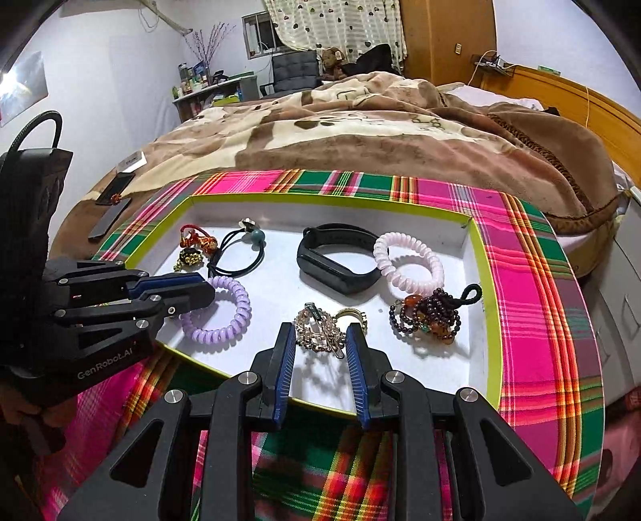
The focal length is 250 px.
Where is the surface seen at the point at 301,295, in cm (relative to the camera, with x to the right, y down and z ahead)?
(-1.2, 1.8, 17.0)

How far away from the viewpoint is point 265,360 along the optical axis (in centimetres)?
8.9

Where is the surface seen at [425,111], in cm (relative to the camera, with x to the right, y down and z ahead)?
(40.7, -59.8, 73.5)

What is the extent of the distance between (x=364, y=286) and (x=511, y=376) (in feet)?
0.389

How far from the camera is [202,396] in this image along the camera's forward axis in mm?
70

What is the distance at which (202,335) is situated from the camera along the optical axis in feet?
0.488

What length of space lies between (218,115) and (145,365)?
131.9 centimetres

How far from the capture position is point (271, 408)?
0.219ft

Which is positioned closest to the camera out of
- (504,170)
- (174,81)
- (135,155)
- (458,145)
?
(504,170)

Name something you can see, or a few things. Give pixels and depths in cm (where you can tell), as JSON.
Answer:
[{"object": "black wristband", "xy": [340, 260]}, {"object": "gold rhinestone hair clip", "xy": [320, 330], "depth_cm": 13.1}, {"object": "plaid cloth", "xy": [528, 280], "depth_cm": 15.2}]

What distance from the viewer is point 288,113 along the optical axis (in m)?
0.763

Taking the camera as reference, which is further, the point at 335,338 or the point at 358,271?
the point at 358,271

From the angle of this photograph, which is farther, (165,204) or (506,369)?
(165,204)

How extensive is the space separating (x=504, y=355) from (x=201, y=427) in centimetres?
16.8

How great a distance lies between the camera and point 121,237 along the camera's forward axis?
10.60 inches

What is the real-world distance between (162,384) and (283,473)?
99 millimetres

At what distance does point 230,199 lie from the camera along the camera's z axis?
8.95 inches

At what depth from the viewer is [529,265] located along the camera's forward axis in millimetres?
162
